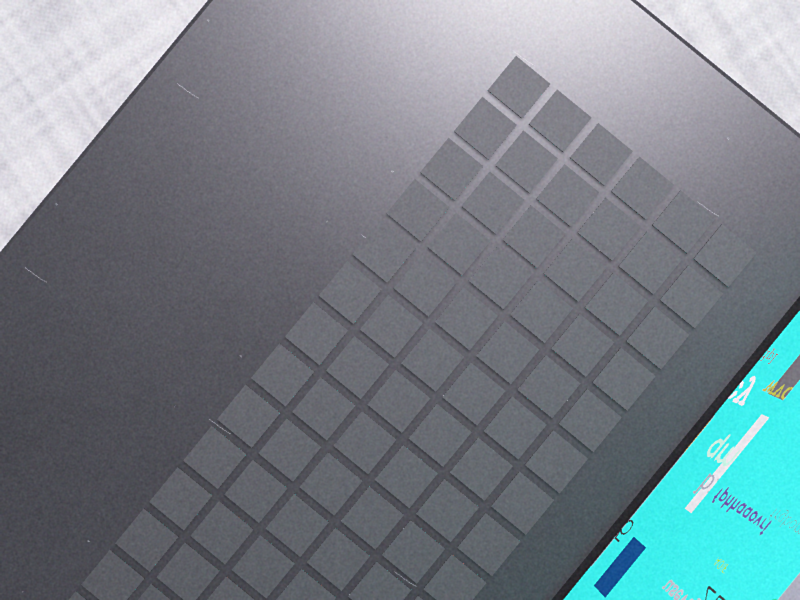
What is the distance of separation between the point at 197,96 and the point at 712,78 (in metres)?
0.184

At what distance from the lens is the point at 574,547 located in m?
0.476

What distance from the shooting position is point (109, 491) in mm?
477

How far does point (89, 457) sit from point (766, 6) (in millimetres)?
295

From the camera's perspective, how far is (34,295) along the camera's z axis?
478mm

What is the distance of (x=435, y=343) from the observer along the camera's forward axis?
1.563 feet

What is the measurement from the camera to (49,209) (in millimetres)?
478

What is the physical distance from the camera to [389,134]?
478mm

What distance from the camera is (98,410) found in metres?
0.477

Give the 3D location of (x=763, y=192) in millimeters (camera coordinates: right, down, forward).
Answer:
(130, -38, 478)

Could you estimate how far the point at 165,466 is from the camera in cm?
47.7

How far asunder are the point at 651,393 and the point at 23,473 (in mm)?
226

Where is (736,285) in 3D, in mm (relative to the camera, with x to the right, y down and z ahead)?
(120, -5, 478)

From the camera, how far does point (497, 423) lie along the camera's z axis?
0.476m

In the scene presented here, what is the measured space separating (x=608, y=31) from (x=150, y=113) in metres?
0.167

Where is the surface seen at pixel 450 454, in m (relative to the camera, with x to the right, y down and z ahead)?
(0.018, 0.055, 0.476)

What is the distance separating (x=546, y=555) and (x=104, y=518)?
0.519 ft

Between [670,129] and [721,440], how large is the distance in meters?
0.112
